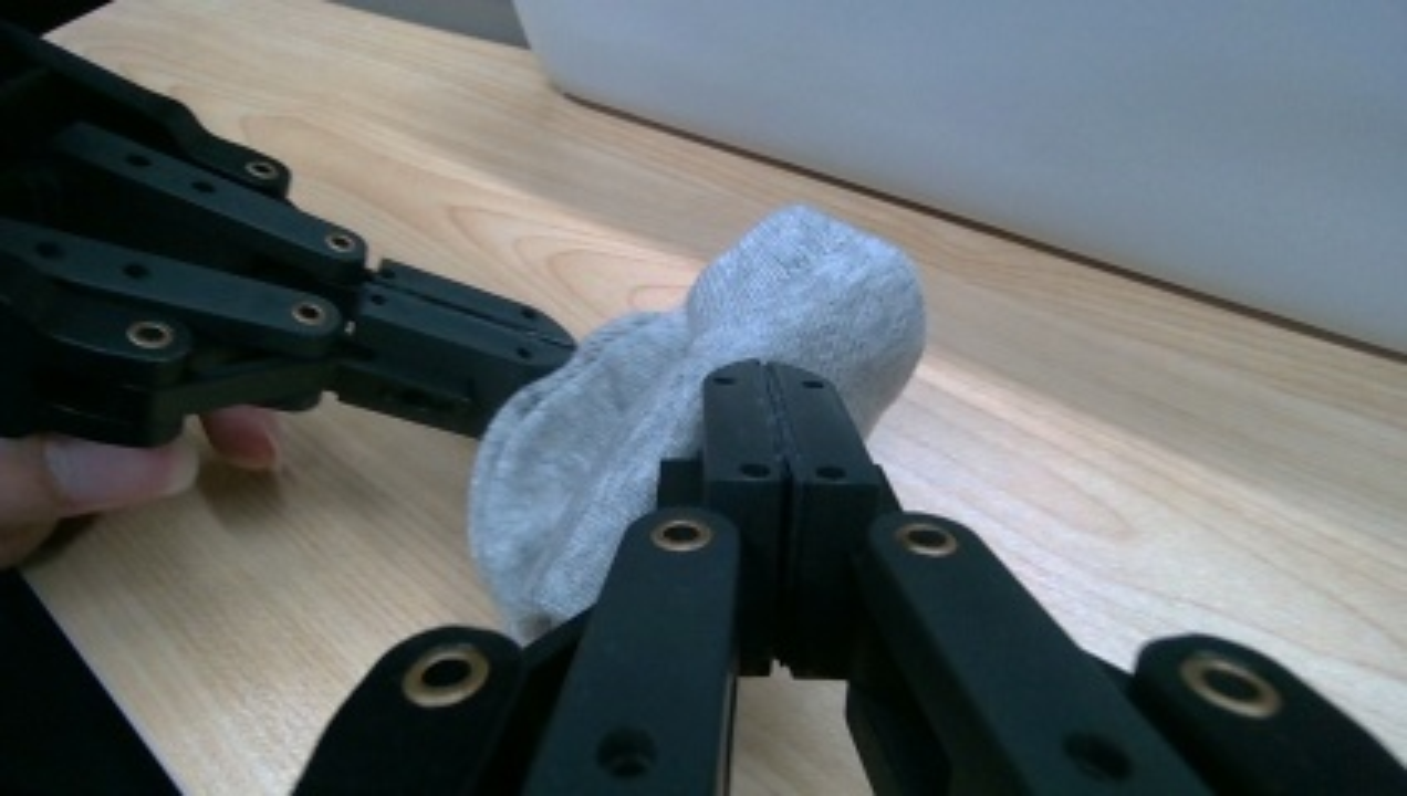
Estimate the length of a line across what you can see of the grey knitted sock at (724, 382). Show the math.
True span ~ 7.3 cm
Edges: (471, 543), (908, 266)
Span in the image = sqrt((908 - 471)**2 + (543 - 266)**2) = 517 px
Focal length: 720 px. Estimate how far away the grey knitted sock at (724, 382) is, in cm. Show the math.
Depth = focal length * true span / span in the image = 720 * 7.3 / 517 = 10.2 cm
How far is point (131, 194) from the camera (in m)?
0.120
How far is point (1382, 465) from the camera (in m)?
0.134
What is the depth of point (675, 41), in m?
0.199
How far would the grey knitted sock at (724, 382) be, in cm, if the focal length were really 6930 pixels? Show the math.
Depth = focal length * true span / span in the image = 6930 * 7.3 / 517 = 97.9 cm
